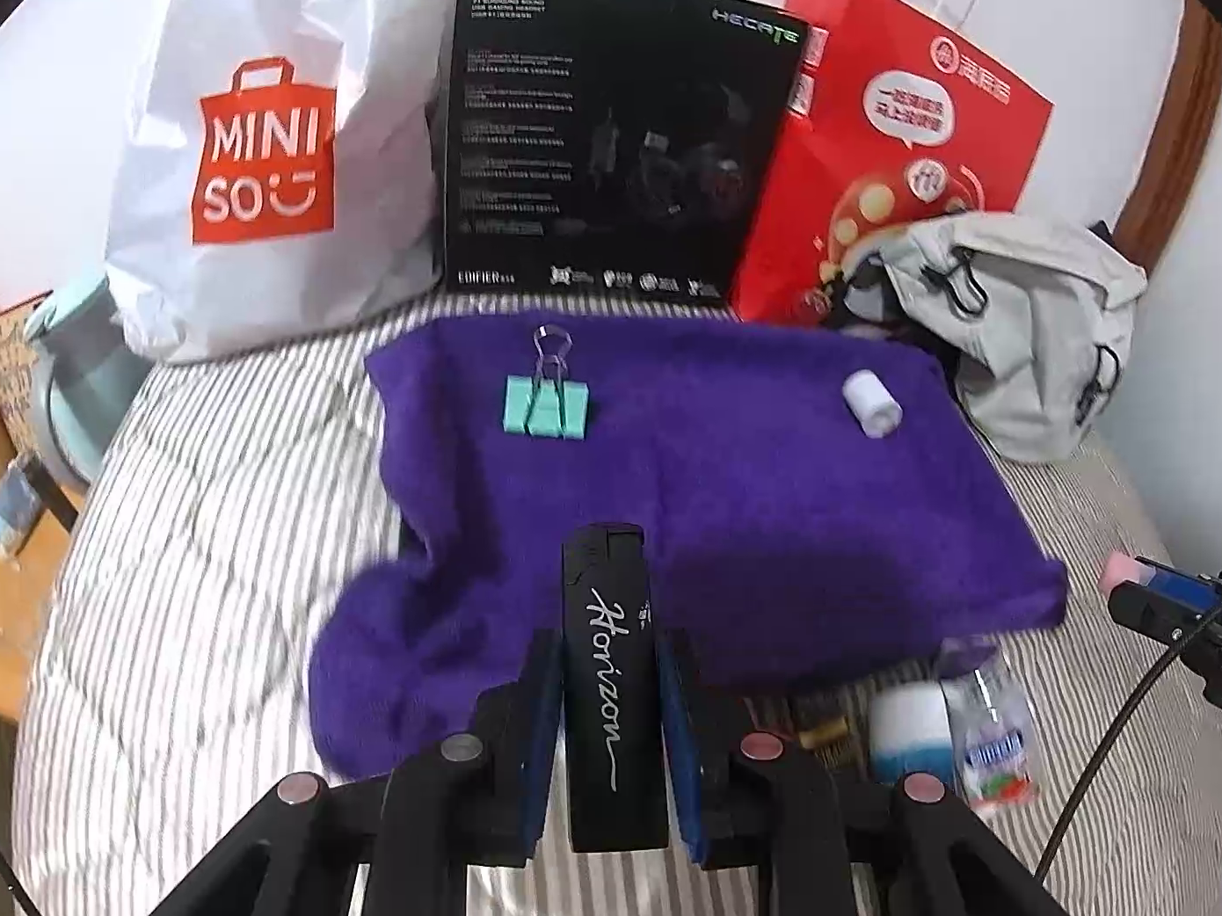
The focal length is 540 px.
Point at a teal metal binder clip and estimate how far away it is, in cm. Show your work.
Location: (545, 402)
Opposite edges: (508, 377), (586, 385)
Span in the image = √((586 − 508)² + (385 − 377)²) = 78 px
Real span ≈ 4.0 cm
Depth = focal length × real span ÷ span in the image = 540 × 4.0 ÷ 78 = 27.7 cm
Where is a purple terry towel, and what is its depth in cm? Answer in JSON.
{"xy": [809, 548], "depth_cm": 25.7}
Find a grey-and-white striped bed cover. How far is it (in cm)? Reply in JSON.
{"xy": [237, 505], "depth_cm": 23.0}
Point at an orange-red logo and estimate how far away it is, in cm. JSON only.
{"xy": [266, 152], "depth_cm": 18.5}
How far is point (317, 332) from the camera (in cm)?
30.3
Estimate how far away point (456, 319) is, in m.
0.277
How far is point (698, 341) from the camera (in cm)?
31.0
